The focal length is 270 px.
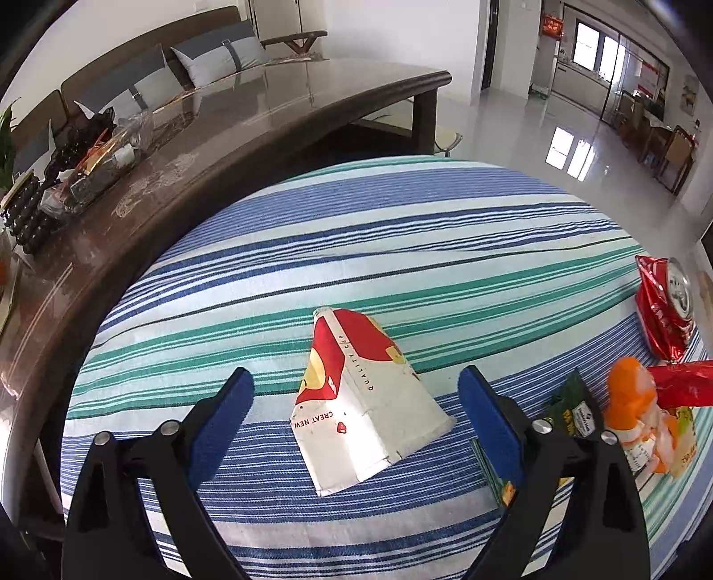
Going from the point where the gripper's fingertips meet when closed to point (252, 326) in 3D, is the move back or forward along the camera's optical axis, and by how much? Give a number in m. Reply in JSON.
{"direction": "forward", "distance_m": 0.023}

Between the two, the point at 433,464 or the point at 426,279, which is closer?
the point at 433,464

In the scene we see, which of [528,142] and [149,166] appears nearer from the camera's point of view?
[149,166]

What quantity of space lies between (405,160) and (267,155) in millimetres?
144

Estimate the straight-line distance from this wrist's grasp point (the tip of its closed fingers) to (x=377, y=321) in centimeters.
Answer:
3.4

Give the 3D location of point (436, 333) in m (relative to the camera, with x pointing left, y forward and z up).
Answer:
(-0.045, 0.147, -0.019)

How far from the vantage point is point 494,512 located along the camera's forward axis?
3.57 inches

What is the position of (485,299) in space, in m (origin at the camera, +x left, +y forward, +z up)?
(-0.081, 0.158, 0.000)

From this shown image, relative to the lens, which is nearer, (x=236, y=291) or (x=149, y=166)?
(x=236, y=291)

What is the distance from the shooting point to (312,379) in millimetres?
128

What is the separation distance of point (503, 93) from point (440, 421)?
355.6cm

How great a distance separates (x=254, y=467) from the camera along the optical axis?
110 mm

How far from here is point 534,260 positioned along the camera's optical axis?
17.5 cm

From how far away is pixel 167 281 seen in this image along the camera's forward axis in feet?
0.578

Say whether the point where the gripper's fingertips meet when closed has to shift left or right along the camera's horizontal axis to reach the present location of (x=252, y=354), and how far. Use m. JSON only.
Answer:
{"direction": "left", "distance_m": 0.058}

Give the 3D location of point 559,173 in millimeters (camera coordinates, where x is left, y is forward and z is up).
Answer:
(-1189, 1145, 734)

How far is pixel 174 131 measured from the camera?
0.321 meters

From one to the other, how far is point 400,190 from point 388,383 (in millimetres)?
171

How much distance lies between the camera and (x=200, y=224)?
21.5 cm

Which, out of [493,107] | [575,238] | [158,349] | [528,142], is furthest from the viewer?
[493,107]

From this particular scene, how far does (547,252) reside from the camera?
0.588ft

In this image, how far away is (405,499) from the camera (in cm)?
10.1

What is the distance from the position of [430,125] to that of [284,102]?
0.419 m

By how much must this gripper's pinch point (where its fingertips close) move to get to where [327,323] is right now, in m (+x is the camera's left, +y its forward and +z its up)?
(0.014, 0.003, 0.023)

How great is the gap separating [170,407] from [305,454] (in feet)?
0.287

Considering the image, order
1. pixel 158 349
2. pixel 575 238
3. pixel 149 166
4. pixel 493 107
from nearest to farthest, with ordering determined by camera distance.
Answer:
1. pixel 158 349
2. pixel 575 238
3. pixel 149 166
4. pixel 493 107

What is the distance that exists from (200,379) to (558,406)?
196 millimetres
